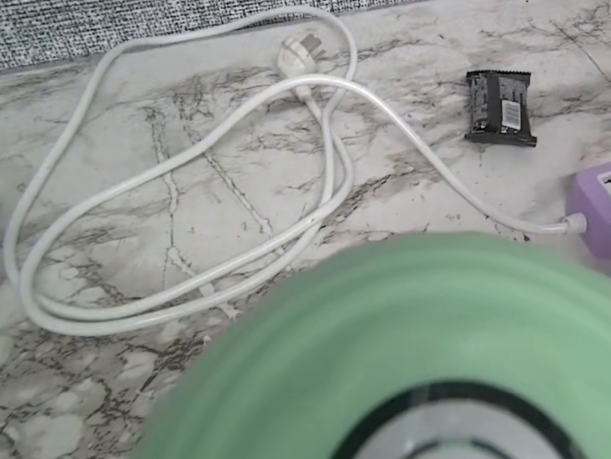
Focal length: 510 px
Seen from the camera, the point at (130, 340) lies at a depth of 12.5in.
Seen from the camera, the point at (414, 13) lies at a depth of 19.2in.
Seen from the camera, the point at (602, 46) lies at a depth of 16.3in.
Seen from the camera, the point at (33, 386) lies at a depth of 12.3in.
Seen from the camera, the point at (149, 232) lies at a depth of 14.4in.
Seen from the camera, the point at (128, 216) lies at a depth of 14.9in.
